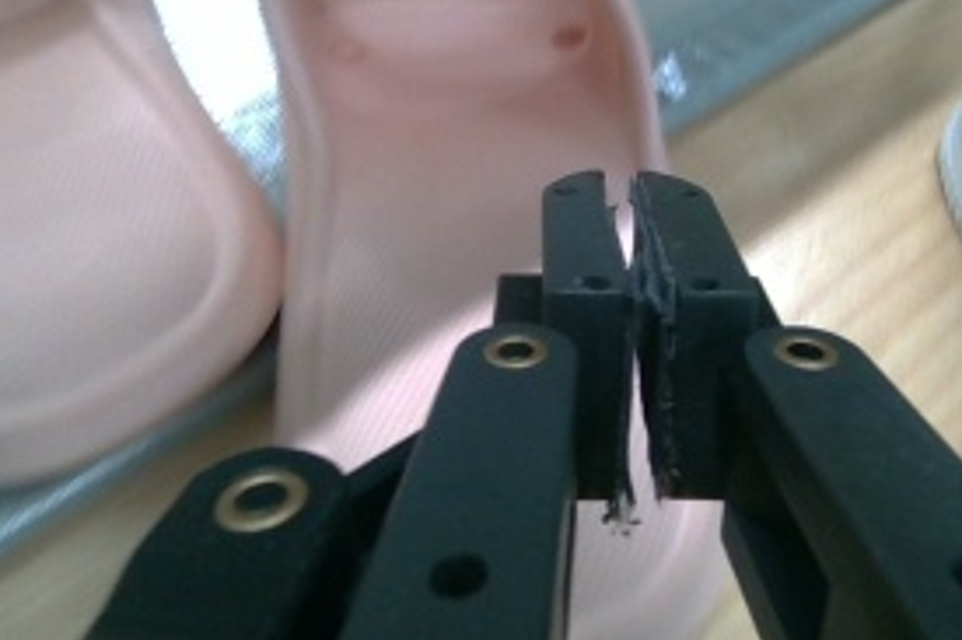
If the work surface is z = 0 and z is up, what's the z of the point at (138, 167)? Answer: 2.9 centimeters
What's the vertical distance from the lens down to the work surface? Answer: 17.8 centimeters
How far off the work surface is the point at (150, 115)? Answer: 2.8 centimeters
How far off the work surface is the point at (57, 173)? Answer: 2.9 centimeters
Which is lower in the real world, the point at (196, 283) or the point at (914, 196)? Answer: the point at (914, 196)
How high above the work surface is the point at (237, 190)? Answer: 2.6 centimeters
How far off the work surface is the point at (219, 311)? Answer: 2.6 centimeters
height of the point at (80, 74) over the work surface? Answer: 2.8 centimeters
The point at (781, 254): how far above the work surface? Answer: 0.0 centimeters
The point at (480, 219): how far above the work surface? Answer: 2.8 centimeters
